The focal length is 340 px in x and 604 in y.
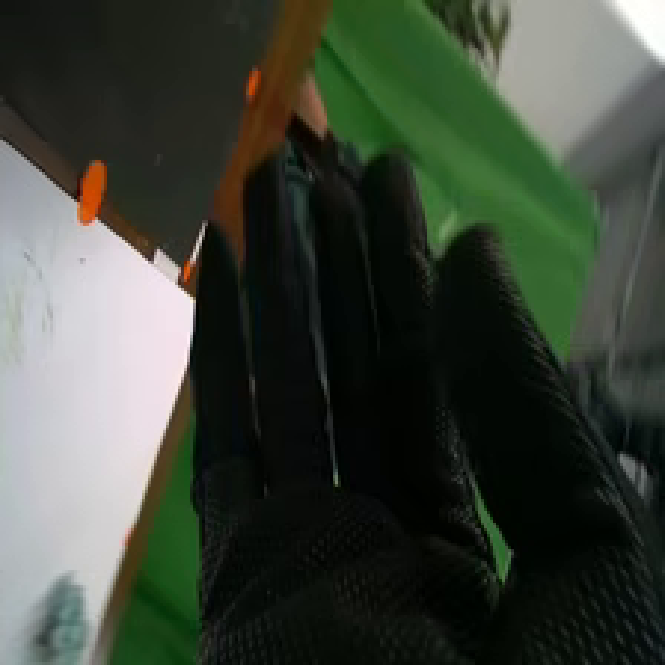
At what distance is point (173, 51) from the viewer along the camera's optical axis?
0.193 m

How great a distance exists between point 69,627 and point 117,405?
3.65 inches

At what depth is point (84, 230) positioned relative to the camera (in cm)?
17.5

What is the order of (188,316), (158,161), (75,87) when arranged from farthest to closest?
(188,316) → (158,161) → (75,87)

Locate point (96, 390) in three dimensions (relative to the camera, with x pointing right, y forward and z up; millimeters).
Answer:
(-162, 226, -23)

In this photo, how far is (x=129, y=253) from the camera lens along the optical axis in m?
0.213

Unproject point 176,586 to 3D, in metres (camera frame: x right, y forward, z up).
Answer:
(-0.590, 1.235, -0.534)

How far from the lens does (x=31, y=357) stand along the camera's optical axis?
169mm

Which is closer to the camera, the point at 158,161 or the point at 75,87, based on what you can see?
the point at 75,87

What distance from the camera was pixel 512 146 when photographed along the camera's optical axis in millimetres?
1371

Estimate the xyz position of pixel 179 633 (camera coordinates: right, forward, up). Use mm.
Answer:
(-573, 1221, -627)

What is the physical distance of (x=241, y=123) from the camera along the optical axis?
29.9 cm

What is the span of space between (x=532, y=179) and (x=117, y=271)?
1.542 m

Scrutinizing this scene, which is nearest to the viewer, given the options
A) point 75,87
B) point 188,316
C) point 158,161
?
point 75,87

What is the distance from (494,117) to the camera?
1353 mm

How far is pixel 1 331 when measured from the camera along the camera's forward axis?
15.1cm

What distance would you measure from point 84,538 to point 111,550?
0.204 feet

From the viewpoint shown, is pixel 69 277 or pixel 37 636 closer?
pixel 69 277

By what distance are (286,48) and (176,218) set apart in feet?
0.528

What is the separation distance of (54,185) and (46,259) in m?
0.022

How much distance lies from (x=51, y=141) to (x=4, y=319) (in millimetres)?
51

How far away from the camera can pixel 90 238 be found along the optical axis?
0.180 m

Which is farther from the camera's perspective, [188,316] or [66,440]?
[188,316]
